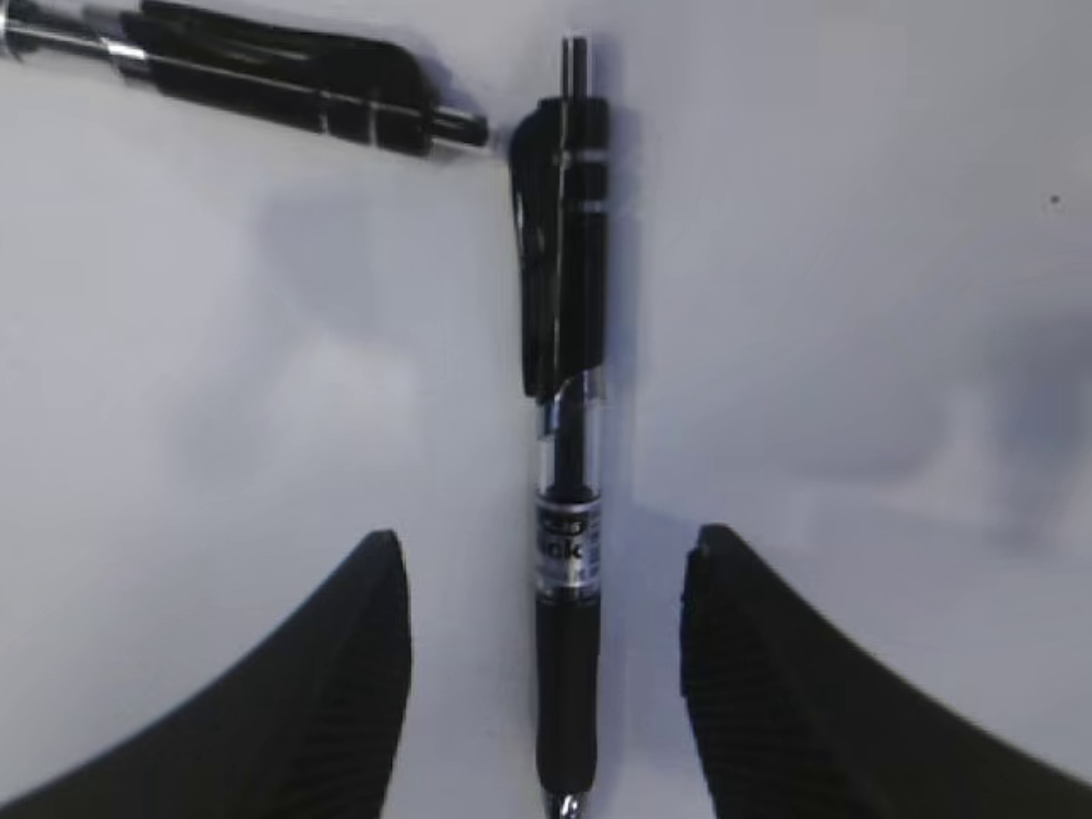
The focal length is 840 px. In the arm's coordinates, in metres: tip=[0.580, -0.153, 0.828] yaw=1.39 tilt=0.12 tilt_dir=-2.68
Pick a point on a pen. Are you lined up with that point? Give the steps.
Pen: at (558, 145)
Where the gripper would land: (549, 477)
Offset right in the picture ≈ 0.001 m
Offset up in the picture ≈ 0.055 m
Picture right, in the arm's axes = (cos(yaw), sin(yaw)) = (cos(1.39), sin(1.39)) = (0.180, 0.984)
Picture up, in the arm's axes = (-sin(yaw), cos(yaw)) = (-0.984, 0.180)
Move = offset right * picture right + offset up * picture up = 0.001 * (0.180, 0.984) + 0.055 * (-0.984, 0.180) = (-0.054, 0.011) m
New position = tip + move = (0.580, -0.153) + (-0.054, 0.011) = (0.526, -0.142) m
Distance to move = sqrt((-0.054)^2 + 0.011^2) = 0.055 m
Lined up (within 0.02 m)? 0.055 >= 0.02, so no
